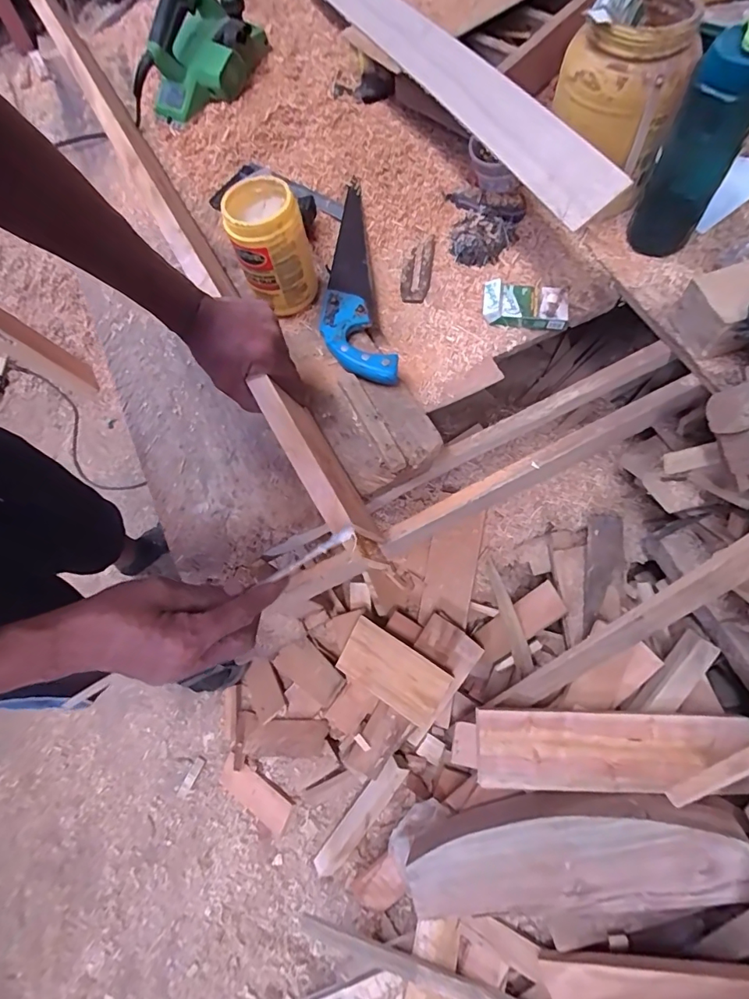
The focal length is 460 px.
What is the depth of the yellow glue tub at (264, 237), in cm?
61.8
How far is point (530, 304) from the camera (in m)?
0.65
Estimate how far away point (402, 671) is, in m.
0.90
